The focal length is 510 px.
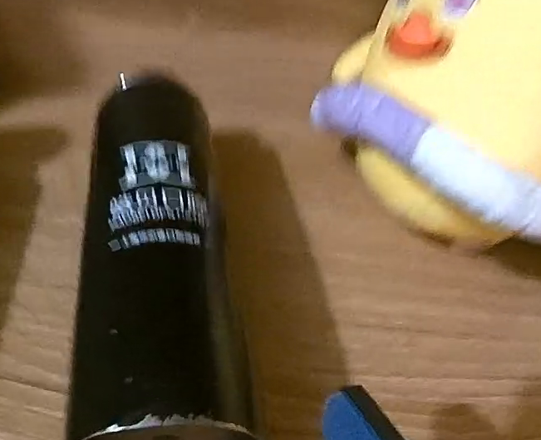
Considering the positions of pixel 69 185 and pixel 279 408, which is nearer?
pixel 279 408

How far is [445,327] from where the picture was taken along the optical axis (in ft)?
0.806

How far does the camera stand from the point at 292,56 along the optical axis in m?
0.360

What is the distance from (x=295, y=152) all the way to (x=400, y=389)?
17.3cm

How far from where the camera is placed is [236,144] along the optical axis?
1.089 feet

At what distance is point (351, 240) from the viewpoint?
0.916ft

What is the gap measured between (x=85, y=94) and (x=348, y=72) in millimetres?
193

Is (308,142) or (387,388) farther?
(308,142)

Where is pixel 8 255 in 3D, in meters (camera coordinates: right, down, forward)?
(-0.128, 0.017, 0.229)

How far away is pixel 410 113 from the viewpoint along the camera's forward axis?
21.7cm

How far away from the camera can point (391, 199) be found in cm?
26.8

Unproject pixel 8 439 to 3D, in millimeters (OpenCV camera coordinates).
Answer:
(-94, 83, 160)

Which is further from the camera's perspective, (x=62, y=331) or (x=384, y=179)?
(x=384, y=179)

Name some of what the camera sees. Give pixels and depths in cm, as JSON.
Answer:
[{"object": "black cup", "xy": [161, 281], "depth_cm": 15.5}]

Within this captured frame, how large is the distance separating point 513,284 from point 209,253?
0.200 meters

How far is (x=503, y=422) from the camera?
0.684 ft

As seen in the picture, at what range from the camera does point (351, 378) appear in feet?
0.700

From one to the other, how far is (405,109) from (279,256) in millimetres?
97
